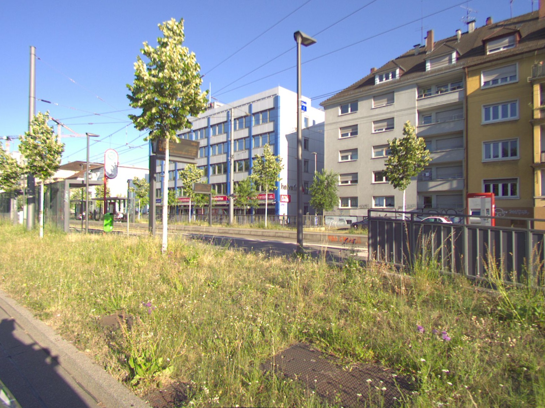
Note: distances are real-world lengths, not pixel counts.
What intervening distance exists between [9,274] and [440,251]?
788cm

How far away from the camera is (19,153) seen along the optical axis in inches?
549

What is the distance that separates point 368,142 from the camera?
39.1 metres

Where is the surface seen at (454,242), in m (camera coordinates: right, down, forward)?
(2.56, 0.53, 4.98)

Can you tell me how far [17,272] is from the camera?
691 cm

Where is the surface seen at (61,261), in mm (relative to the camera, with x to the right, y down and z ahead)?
(-5301, 1409, 8219)

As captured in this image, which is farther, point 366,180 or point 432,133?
point 366,180

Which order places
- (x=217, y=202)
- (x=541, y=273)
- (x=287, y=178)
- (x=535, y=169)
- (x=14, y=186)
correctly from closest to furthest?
1. (x=541, y=273)
2. (x=14, y=186)
3. (x=535, y=169)
4. (x=287, y=178)
5. (x=217, y=202)

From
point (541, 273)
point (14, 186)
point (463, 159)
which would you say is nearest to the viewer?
point (541, 273)

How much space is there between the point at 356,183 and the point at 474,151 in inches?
592

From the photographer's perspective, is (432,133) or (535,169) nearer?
(535,169)

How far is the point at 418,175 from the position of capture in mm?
18732

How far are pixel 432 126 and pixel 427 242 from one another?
110 ft

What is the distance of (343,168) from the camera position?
4105cm

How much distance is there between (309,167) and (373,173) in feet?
51.6

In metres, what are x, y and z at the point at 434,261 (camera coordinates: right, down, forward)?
(2.40, 0.83, 5.24)

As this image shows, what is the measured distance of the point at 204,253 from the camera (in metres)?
7.50

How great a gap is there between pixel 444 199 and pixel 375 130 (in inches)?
401

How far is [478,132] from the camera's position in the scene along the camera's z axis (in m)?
32.3

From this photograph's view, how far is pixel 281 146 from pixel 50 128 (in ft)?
118

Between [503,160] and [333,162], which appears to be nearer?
[503,160]

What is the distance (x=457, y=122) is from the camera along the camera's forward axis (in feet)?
110

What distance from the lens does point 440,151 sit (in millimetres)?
34274
